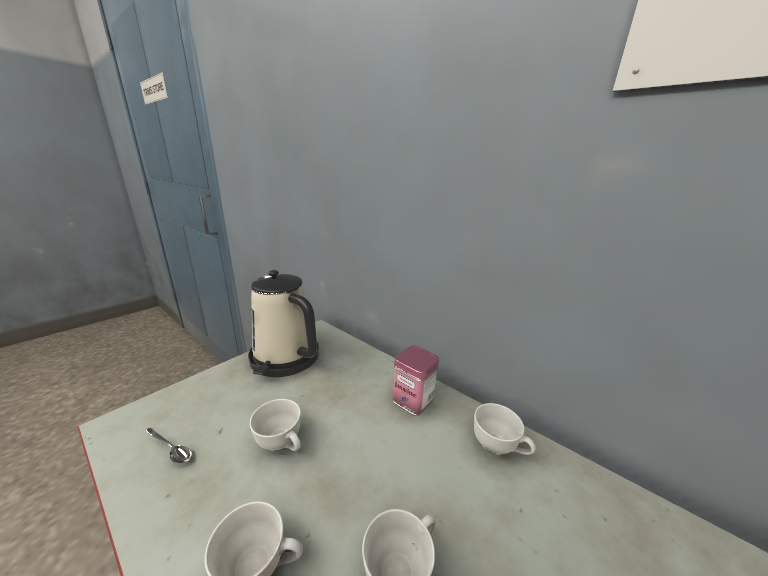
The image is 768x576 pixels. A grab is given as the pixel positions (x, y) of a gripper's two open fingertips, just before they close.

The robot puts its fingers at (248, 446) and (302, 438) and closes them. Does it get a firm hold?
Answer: Yes

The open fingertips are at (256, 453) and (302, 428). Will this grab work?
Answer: Yes

